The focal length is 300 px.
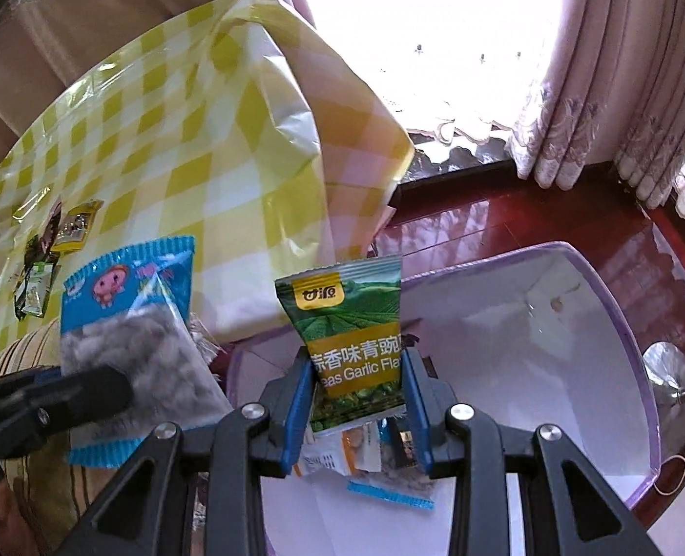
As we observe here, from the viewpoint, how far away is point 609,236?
0.899m

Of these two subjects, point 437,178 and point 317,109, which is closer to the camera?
point 317,109

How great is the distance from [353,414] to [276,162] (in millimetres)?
214

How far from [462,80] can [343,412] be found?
1024 mm

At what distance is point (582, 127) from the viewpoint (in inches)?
24.84

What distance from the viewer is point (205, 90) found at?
1.076 ft

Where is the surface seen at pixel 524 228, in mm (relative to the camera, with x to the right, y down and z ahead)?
(682, -191, 978)

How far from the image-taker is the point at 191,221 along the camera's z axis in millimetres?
255

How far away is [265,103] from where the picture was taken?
0.757ft

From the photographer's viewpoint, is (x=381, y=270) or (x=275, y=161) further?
(x=275, y=161)

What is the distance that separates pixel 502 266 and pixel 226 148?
300mm

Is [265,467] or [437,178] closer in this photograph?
[265,467]

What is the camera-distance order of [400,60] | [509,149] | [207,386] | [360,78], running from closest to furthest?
[207,386] < [360,78] < [400,60] < [509,149]

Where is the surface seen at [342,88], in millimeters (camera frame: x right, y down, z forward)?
(-2, -222, 303)

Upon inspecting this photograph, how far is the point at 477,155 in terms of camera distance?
39.41 inches

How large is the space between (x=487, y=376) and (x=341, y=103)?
351mm

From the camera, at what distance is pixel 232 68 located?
10.32 inches

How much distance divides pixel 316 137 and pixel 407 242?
83.9 cm

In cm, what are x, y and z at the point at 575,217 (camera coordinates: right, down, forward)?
(96.7, -25.9, 96.3)

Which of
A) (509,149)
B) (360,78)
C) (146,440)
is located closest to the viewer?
(146,440)

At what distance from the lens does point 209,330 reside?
20.1 centimetres

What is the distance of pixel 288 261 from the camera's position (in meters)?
0.215
